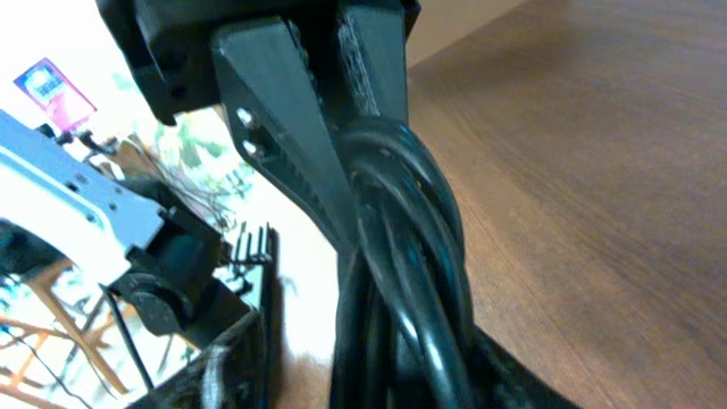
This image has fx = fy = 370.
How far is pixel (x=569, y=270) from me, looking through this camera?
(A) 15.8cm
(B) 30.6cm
B
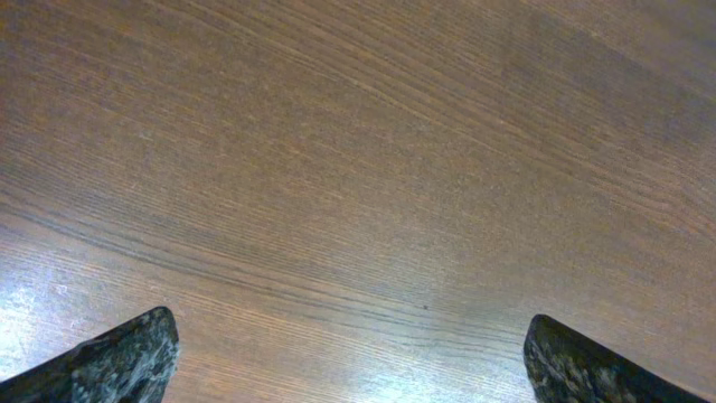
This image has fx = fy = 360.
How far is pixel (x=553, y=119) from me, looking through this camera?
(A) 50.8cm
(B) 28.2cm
B
